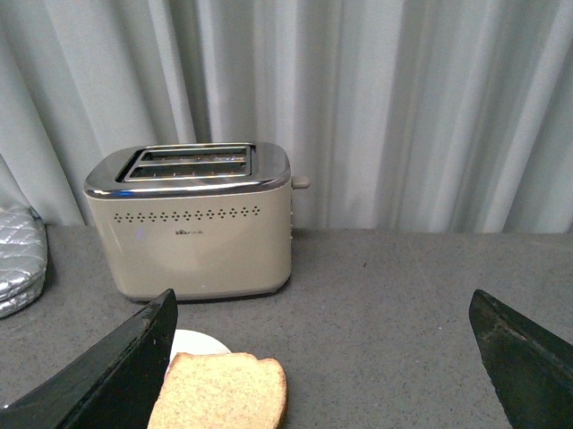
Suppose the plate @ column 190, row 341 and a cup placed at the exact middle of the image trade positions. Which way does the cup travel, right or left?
Left
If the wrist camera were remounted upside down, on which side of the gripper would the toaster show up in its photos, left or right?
Right
